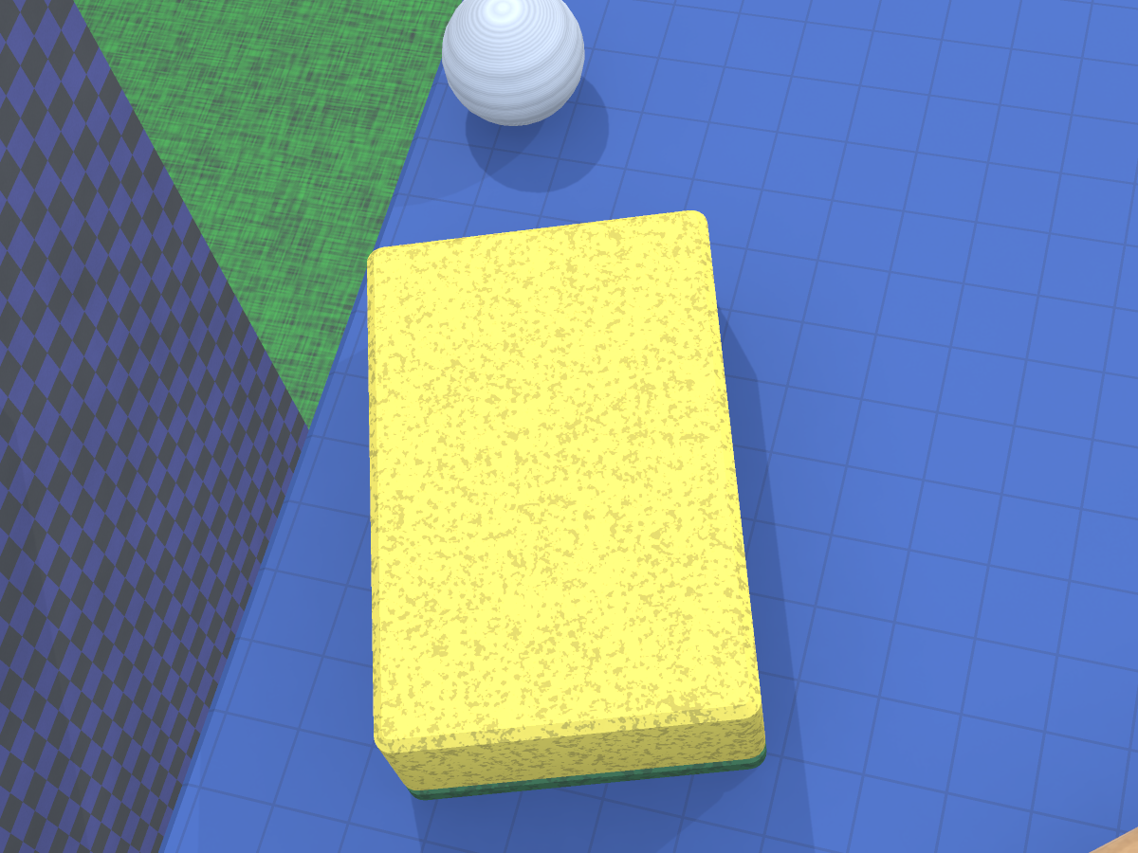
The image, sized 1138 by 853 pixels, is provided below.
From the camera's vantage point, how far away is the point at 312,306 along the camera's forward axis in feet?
3.833

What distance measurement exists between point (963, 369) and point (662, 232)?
7.3 centimetres

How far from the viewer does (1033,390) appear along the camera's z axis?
0.406 m

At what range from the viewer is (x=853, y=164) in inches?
17.22

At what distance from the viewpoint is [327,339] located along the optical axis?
1.156 m

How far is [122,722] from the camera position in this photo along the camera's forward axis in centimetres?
88.5

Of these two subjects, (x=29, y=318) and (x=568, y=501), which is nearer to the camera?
(x=568, y=501)

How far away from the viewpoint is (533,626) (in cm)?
35.8

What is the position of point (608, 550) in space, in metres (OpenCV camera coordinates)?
(0.008, 0.024, 0.363)

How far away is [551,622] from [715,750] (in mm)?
40

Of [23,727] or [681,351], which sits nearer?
[681,351]

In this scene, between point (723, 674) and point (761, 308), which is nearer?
point (723, 674)

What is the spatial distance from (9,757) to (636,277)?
1.619 feet

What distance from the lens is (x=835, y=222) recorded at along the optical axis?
1.414 feet

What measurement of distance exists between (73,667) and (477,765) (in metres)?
0.506

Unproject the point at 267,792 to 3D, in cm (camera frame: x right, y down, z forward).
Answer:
(-6.1, 7.5, 38.7)

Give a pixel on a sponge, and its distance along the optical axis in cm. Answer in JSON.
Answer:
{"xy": [556, 512], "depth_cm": 36.8}

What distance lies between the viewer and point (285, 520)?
41.4cm
